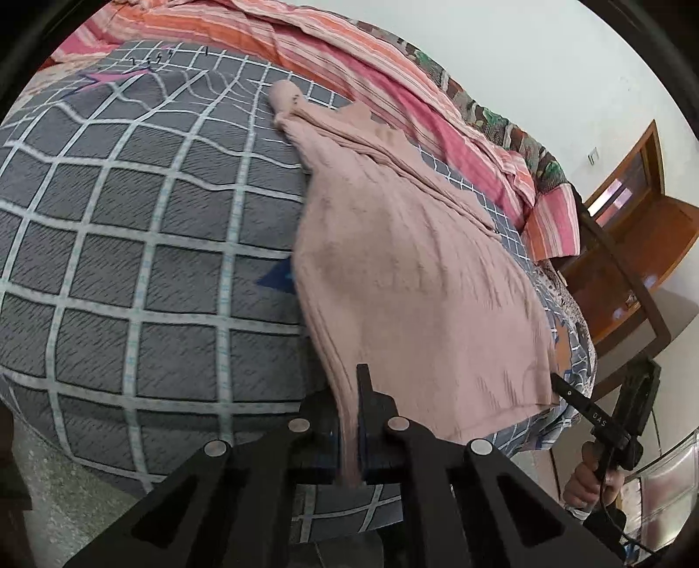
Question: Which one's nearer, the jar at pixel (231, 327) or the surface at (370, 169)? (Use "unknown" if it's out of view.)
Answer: unknown

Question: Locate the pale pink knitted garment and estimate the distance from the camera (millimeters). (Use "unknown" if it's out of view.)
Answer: (406, 280), 162 millimeters

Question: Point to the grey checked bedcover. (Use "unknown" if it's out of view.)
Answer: (130, 262)

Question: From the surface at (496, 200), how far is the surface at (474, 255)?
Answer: 526 millimeters

